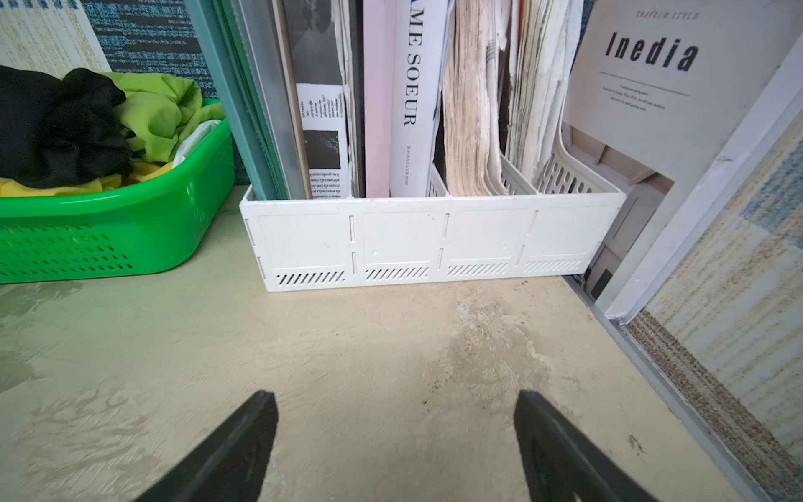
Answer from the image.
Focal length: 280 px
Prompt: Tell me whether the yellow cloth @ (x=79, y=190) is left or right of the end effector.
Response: For alignment with the yellow cloth @ (x=79, y=190), the direction of travel is left.

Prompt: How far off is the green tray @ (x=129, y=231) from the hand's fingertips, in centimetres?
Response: The gap between the jaw tips and the green tray @ (x=129, y=231) is about 26.7cm.

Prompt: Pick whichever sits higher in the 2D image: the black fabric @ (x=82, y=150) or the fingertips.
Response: The black fabric @ (x=82, y=150) is higher in the 2D image.

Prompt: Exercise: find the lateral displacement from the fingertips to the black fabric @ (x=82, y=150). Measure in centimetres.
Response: To line the gripper up with the black fabric @ (x=82, y=150), it needs to move 24.4cm left.

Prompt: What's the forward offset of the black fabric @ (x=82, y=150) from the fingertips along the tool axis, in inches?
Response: Along where the gripper points, the separation between its tips and the black fabric @ (x=82, y=150) is 6.3in.

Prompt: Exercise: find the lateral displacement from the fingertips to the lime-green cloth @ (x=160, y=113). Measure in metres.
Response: The side-to-side move that centers the gripper on the lime-green cloth @ (x=160, y=113) is 0.224m left.

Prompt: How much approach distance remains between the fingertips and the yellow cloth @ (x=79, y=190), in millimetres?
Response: Along the gripper's pointing direction, the yellow cloth @ (x=79, y=190) lies ahead of the fingertips by 142mm.

